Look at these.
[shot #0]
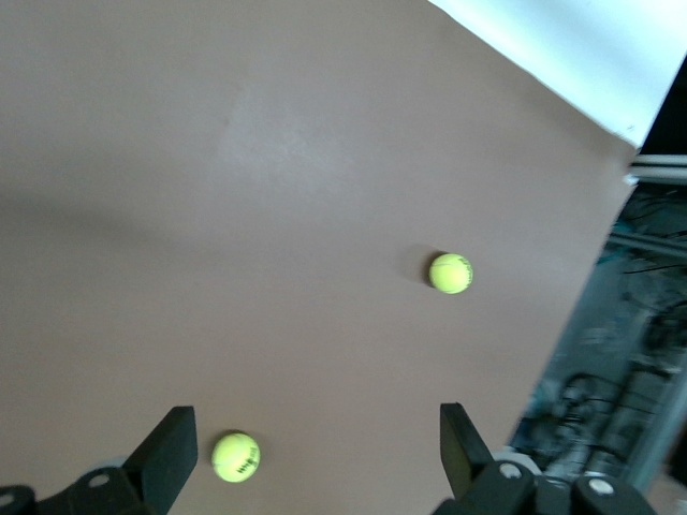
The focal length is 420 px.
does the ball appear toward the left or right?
left
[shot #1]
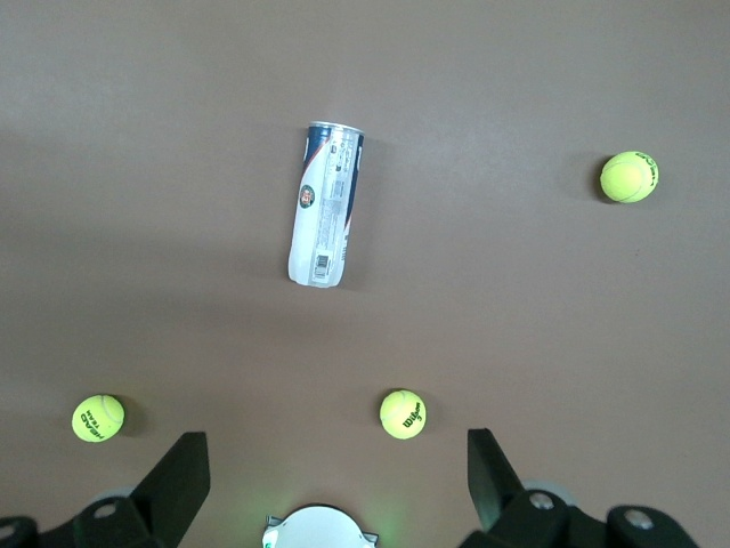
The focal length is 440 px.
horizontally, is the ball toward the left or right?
right
